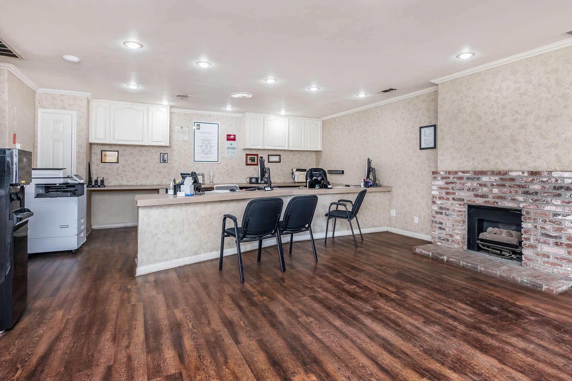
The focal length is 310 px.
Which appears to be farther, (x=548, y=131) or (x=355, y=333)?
(x=548, y=131)

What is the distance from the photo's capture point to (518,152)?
362 cm

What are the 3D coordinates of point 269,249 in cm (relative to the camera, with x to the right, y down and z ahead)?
(-24, 87, 467)

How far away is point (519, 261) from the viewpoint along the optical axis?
3786 millimetres

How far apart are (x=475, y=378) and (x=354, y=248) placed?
2.88 meters

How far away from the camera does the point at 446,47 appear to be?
3.29 meters

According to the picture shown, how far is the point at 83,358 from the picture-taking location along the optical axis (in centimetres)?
196

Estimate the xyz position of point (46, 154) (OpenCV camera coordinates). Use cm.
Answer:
(-389, -60, 506)

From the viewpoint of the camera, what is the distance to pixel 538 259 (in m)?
3.46

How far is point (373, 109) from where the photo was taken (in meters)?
6.17

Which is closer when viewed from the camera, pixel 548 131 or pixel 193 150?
pixel 548 131

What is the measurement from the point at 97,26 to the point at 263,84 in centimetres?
235

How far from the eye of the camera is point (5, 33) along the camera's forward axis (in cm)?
299

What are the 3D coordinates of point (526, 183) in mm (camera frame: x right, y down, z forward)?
(2746, -84, 3526)

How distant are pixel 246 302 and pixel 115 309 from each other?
42.9 inches

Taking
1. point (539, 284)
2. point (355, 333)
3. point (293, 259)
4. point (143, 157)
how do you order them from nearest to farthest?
point (355, 333)
point (539, 284)
point (293, 259)
point (143, 157)

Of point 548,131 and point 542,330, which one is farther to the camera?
point 548,131

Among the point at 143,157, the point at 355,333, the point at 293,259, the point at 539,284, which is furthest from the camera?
the point at 143,157

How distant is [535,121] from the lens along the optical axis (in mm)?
3454

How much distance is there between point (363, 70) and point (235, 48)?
173cm

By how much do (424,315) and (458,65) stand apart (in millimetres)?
3113

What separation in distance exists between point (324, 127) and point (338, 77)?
3.42 m

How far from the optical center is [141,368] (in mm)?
1864
